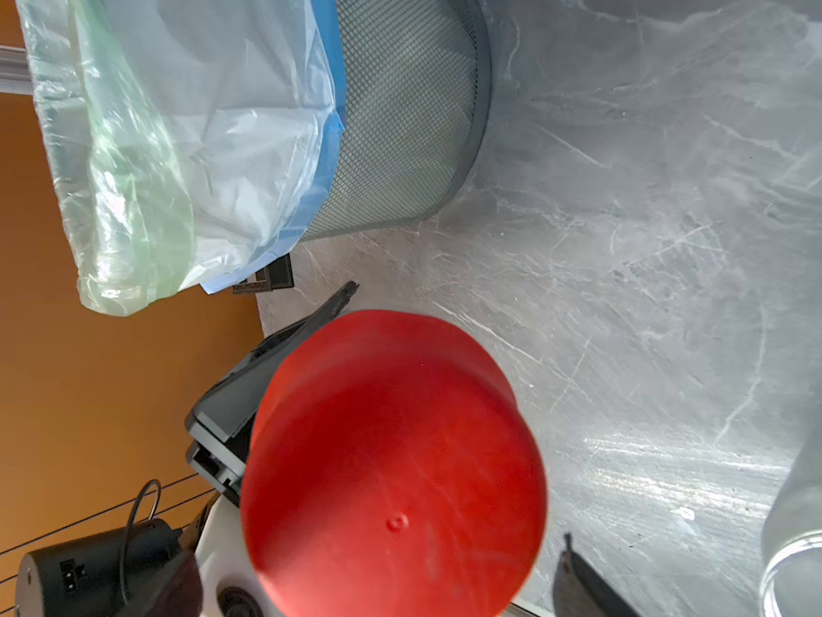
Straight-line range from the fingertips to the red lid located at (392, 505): 2.1 centimeters.
